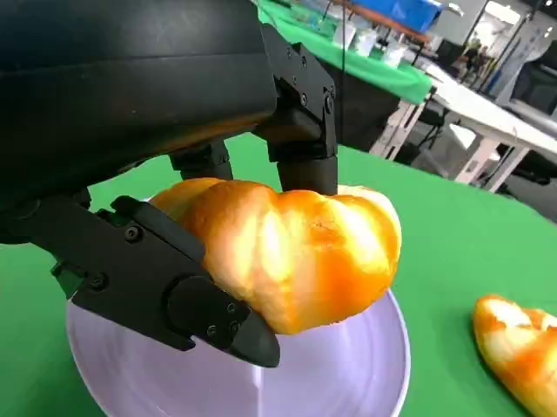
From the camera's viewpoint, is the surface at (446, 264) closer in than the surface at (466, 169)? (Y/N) Y
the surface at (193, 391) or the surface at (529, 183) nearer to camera the surface at (193, 391)
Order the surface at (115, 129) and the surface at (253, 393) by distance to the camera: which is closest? the surface at (115, 129)
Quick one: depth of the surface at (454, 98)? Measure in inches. 45.1 inches
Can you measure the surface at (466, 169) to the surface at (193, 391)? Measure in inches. 50.1 inches
